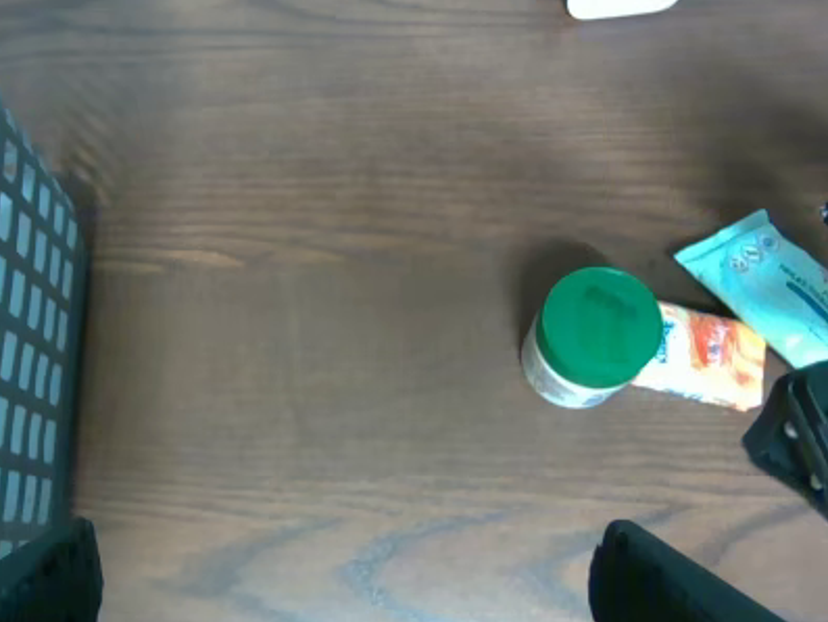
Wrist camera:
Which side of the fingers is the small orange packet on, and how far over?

0.233 meters right

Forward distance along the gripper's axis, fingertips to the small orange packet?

About 0.304 meters

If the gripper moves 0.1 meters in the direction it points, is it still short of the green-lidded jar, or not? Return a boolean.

True

